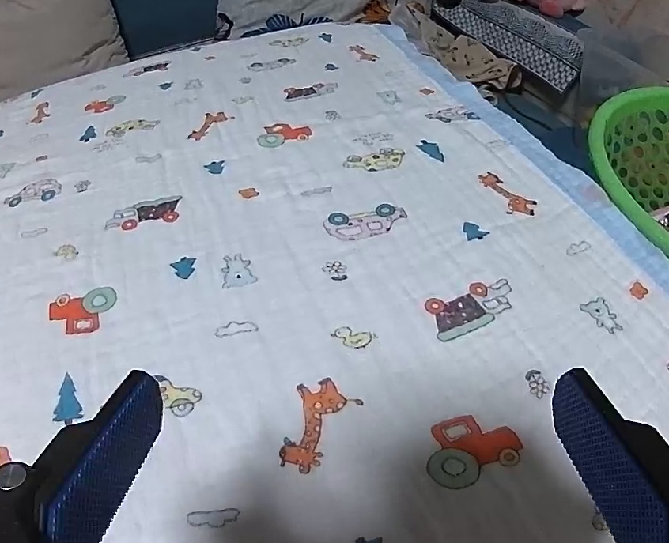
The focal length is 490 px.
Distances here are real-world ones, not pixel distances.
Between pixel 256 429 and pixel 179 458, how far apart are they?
0.04 metres

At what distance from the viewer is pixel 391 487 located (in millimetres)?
191

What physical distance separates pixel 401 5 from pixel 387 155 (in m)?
0.98

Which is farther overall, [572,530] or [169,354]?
[169,354]

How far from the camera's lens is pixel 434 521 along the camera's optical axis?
17.9cm

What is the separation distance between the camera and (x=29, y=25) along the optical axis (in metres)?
0.85

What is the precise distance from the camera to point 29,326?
9.80 inches

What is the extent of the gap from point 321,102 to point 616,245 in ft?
0.94

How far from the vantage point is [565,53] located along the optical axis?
37.01 inches

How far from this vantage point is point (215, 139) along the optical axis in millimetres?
386

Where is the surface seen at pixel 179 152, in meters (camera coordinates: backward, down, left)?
(-0.373, -0.095, 0.127)

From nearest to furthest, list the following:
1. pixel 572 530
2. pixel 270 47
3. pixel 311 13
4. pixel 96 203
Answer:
pixel 572 530, pixel 96 203, pixel 270 47, pixel 311 13

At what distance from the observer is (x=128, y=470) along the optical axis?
90 mm

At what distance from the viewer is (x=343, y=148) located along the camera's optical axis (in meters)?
0.37

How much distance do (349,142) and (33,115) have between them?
1.183 ft

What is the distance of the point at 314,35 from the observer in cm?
56.7

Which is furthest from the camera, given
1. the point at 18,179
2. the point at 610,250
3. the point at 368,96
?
the point at 368,96

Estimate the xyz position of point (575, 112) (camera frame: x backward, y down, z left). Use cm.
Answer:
(-93.8, -34.4, -53.0)

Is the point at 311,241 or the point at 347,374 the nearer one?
the point at 347,374

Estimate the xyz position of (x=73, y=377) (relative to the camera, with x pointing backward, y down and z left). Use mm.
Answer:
(-227, 58, 138)

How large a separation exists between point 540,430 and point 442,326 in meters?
0.08

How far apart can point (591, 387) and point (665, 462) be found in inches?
1.16

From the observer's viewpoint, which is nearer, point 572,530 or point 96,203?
point 572,530
